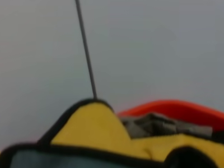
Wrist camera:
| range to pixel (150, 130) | 39.7 cm. |
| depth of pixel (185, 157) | 24.8 cm. |
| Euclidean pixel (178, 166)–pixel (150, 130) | 14.7 cm. |
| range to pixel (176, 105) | 45.9 cm. |
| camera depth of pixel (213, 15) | 44.4 cm. |
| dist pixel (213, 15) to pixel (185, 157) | 25.2 cm. |
